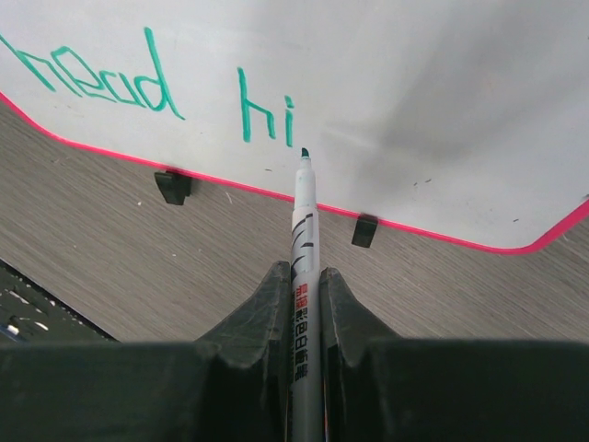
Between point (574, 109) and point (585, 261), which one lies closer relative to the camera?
point (574, 109)

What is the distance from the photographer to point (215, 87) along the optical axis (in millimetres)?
185

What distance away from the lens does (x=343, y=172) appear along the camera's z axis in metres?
0.215

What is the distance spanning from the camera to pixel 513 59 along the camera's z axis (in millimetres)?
121

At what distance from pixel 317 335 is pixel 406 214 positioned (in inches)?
5.59

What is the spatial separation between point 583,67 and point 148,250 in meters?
0.311

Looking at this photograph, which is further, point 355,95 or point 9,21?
point 9,21

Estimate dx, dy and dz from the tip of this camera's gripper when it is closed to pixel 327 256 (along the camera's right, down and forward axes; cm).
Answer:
(2.0, 0.7, 15.3)

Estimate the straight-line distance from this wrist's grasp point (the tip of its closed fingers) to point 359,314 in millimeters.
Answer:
56

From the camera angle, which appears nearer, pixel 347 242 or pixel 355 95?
pixel 355 95

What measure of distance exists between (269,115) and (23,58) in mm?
137

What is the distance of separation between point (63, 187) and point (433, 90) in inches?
12.29

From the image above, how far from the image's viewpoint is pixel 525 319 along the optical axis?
0.279 metres

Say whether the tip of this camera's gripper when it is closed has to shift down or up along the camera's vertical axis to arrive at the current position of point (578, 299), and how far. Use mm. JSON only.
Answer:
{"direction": "down", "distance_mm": 36}

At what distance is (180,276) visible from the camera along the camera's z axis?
1.101 ft

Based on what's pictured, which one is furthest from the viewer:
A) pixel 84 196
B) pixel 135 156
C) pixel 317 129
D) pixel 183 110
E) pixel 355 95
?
pixel 84 196

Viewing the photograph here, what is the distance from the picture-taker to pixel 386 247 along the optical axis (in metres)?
0.289

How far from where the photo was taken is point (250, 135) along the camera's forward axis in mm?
213

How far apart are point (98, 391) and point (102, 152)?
299 mm

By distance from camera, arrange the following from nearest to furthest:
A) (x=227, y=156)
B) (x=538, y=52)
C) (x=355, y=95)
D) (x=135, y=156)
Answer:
(x=538, y=52)
(x=355, y=95)
(x=227, y=156)
(x=135, y=156)

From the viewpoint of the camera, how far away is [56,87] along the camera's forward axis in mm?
233

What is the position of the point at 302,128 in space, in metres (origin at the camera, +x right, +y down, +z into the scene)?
(0.004, -0.044, 0.191)

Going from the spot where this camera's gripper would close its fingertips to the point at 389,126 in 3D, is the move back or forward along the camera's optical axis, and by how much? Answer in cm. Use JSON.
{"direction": "forward", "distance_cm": 2.0}

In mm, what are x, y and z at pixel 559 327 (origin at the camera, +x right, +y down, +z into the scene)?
(192, 77, 275)

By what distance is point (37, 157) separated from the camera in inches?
13.29

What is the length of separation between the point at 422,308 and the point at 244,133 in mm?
186

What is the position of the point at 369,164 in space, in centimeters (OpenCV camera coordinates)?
(3.8, -2.9, 19.9)
